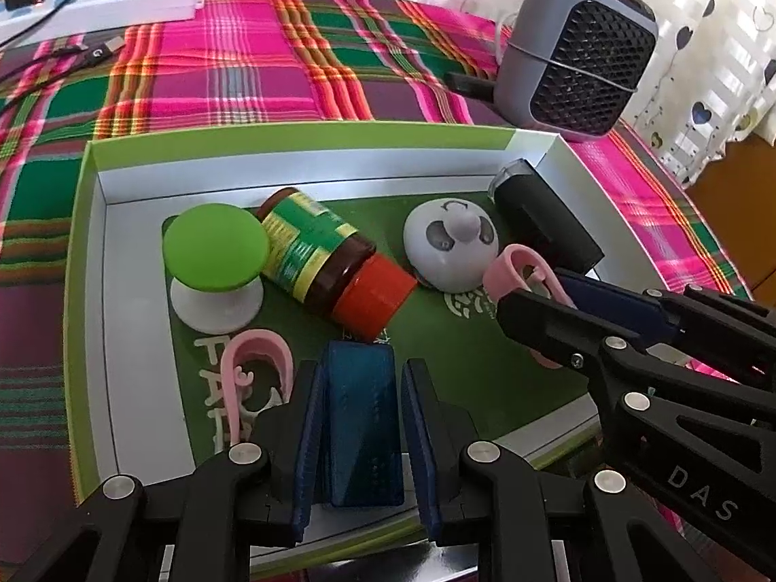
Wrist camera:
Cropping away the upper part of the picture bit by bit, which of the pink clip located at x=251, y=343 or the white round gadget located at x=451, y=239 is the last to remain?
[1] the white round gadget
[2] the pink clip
[2]

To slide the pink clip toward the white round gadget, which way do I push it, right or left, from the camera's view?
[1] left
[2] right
[2]

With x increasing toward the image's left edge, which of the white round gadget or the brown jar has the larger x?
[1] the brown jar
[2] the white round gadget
[1]

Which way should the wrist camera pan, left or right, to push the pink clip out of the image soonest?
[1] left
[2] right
[2]

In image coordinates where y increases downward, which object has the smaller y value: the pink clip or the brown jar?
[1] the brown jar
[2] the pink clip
[1]

